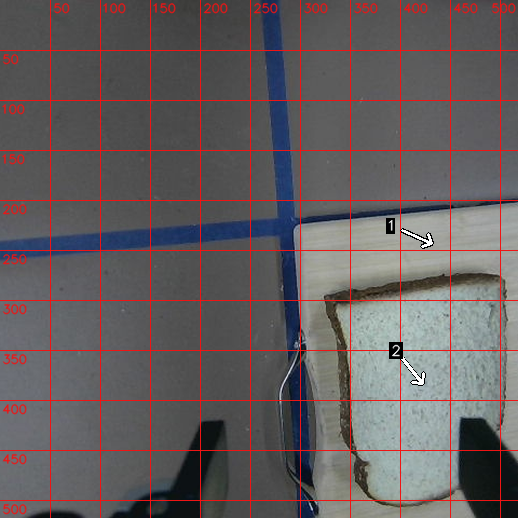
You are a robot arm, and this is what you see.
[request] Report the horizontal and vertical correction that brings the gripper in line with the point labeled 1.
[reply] Right: 6.3cm, up: 5.5cm.
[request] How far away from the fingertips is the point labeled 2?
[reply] 14.8cm.
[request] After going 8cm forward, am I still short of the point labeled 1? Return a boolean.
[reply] True
